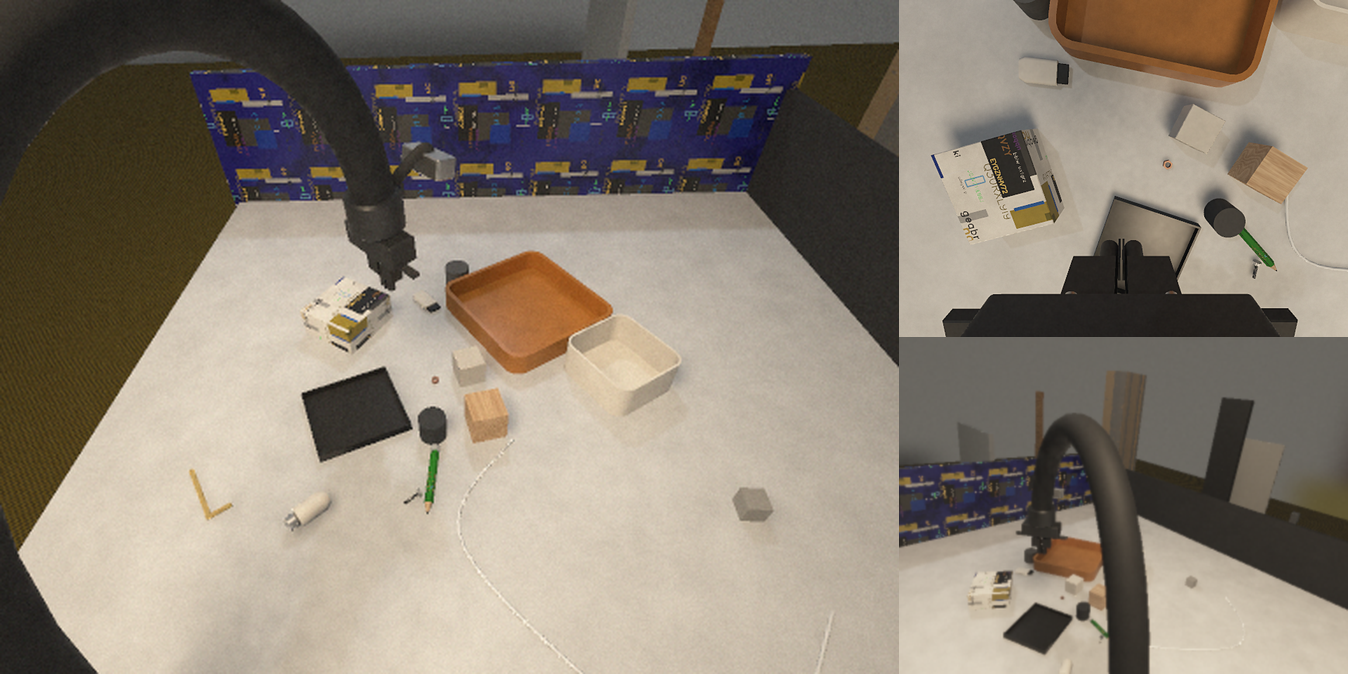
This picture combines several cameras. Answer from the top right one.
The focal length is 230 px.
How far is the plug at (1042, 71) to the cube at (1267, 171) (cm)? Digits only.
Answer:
25.1
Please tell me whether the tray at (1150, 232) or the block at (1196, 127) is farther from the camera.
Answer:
tray
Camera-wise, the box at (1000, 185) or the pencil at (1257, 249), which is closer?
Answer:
box
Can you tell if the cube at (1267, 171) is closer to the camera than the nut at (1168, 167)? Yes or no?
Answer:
Yes.
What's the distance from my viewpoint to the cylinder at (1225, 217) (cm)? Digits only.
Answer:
25.3
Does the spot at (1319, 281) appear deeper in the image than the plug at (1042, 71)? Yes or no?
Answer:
Yes.
